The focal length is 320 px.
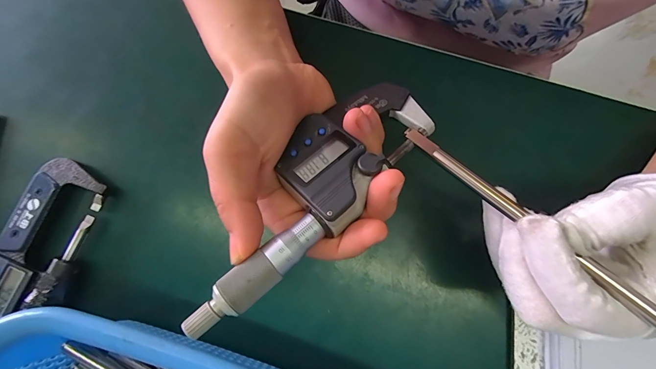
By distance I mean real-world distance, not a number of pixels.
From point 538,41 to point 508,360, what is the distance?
0.226m

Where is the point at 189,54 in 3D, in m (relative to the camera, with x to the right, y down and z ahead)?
(-0.109, -0.103, 0.253)

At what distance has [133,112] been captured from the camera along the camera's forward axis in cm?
24.4

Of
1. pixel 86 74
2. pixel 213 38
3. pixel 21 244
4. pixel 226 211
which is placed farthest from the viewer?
pixel 86 74

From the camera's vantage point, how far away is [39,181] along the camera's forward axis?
0.219 meters

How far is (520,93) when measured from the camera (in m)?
0.247

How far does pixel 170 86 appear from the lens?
0.248m

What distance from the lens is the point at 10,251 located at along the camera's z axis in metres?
0.209

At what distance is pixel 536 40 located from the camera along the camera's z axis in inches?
9.30

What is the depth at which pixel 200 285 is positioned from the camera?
0.729 ft

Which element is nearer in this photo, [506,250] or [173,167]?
[506,250]

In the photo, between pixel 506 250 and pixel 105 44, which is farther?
pixel 105 44

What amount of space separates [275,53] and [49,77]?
0.655ft

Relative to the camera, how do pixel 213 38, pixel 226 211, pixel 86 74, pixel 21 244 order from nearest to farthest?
pixel 226 211 < pixel 213 38 < pixel 21 244 < pixel 86 74

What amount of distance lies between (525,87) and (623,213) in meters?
0.145

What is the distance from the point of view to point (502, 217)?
165mm

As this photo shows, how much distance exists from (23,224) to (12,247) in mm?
16

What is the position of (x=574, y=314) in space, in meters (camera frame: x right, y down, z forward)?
(0.103, 0.054, 0.134)

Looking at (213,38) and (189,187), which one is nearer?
(213,38)

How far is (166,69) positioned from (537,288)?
279mm

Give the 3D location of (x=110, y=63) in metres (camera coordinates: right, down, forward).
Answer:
(-0.168, -0.094, 0.249)

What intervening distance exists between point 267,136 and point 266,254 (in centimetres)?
5.5

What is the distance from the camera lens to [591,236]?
13.6cm
